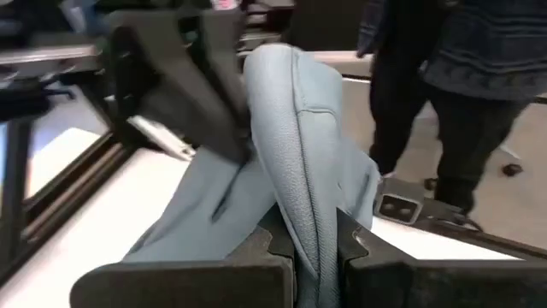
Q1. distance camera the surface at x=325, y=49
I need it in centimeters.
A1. Around 231.3 centimeters

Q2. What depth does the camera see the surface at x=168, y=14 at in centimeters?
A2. Around 14.3 centimeters

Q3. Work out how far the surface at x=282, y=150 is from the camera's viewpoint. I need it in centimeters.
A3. Around 9.7 centimeters

